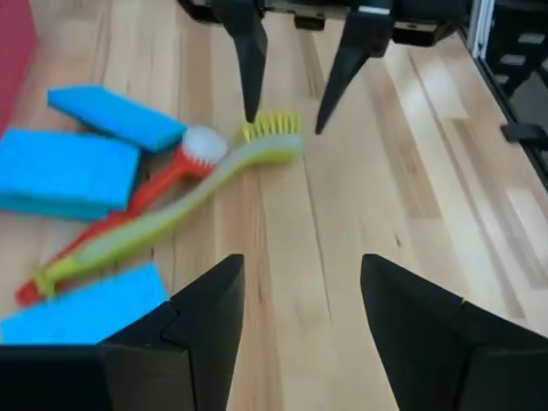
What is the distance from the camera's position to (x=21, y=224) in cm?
28.4

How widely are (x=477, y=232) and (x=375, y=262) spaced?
1.011 ft

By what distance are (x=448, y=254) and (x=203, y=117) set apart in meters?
0.269

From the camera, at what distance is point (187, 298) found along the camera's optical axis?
0.075m

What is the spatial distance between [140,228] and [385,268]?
0.739ft

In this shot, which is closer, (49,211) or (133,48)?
(49,211)

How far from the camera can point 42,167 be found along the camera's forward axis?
0.910ft

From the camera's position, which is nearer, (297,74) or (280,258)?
(280,258)

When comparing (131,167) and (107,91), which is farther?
(107,91)

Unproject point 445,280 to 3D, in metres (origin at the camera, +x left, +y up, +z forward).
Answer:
(-0.151, -0.066, 0.323)

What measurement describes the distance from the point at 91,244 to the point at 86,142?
0.090 meters

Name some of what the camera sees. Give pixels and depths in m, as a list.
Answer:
- yellow-green brush (178, 211): 0.296 m
- red brush (119, 219): 0.284 m

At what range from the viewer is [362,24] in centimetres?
23.2

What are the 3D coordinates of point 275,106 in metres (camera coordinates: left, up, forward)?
(-0.002, 0.106, 0.398)

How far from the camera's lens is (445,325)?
2.55 inches

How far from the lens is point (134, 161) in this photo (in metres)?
0.299

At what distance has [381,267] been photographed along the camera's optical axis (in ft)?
0.309

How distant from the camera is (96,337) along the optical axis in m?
0.237
